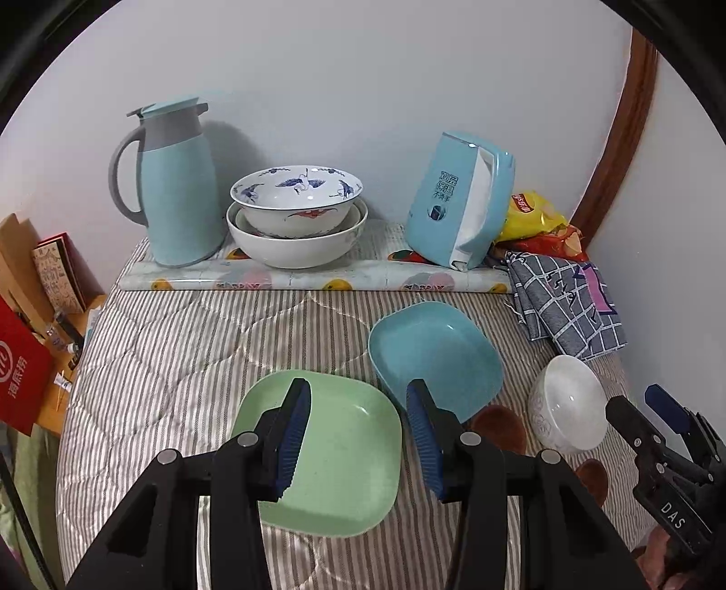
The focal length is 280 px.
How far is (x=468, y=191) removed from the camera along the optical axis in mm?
326

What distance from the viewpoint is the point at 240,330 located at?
0.305 meters

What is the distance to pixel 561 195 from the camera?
48.9 cm

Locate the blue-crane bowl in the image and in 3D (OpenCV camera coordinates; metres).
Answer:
(297, 195), at (-0.099, -0.192, 0.414)

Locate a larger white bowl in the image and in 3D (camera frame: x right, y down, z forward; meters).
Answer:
(295, 243), at (-0.070, -0.078, 0.294)

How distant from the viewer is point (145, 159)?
0.749ft

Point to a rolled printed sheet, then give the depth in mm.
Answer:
(317, 282), 345 mm

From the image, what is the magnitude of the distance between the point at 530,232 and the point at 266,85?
1.667 feet

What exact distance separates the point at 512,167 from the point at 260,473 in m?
0.361

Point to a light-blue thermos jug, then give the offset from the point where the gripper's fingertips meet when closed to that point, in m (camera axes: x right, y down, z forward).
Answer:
(177, 186), offset (-0.230, -0.197, 0.140)

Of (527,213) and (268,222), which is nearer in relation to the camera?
(268,222)

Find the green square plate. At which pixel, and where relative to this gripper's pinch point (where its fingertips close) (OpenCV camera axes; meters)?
[349,459], offset (-0.008, 0.093, 0.093)

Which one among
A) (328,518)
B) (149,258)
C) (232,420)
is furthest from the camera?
(149,258)

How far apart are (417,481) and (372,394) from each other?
0.097 m

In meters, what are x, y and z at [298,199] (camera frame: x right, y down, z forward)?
(-0.098, -0.186, 0.417)

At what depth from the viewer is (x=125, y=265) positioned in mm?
337

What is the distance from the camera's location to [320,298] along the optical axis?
0.349 meters

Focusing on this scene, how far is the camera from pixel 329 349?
305mm

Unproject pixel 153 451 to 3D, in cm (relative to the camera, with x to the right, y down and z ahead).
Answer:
(-20.3, 13.6, 19.5)

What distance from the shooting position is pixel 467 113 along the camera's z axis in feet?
1.176

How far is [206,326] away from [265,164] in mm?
280

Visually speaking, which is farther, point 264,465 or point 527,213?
point 527,213
